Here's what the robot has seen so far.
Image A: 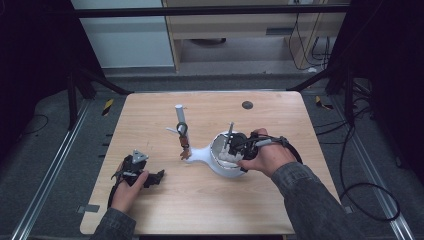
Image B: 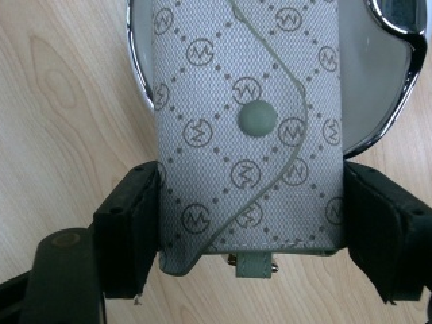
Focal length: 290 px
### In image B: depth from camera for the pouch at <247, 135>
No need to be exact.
8 cm.

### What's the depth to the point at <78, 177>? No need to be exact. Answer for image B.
19 cm.

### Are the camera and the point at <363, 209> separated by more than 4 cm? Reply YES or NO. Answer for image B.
YES.

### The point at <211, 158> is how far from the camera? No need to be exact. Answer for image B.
8 cm.

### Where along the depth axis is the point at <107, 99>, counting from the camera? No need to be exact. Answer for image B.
19 cm.

